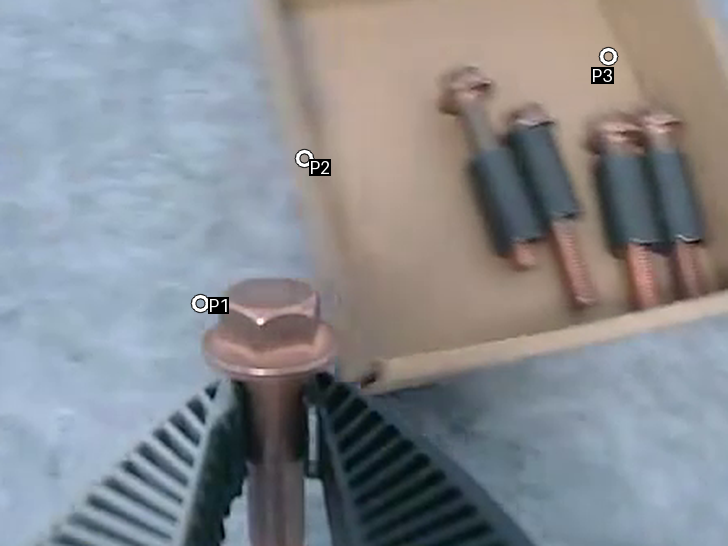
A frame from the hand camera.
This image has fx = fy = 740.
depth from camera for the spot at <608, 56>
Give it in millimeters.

273 mm

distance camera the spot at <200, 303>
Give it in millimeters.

223 mm

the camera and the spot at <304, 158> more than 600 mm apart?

nope

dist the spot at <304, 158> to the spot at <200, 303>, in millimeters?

54 mm

